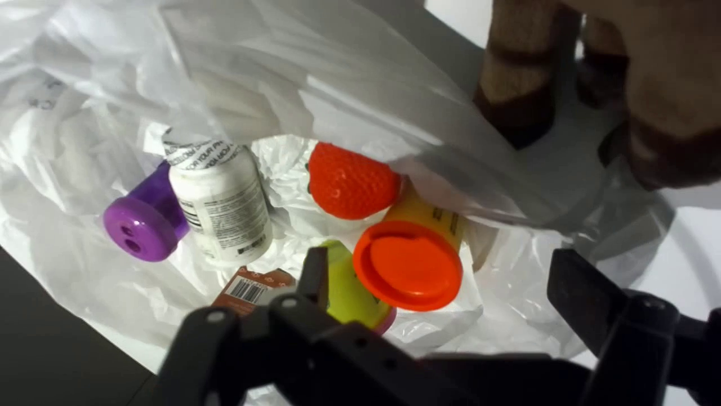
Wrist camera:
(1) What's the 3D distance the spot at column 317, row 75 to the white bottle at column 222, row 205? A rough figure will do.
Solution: It's about 113 mm.
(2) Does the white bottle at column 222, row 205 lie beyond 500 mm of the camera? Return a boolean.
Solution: False
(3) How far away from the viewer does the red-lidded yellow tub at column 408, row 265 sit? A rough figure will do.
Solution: Depth: 189 mm.
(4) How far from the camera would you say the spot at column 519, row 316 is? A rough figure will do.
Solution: 186 mm or so.
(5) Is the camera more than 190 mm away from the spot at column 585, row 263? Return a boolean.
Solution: False
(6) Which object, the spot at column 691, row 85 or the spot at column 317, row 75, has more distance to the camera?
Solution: It's the spot at column 317, row 75.
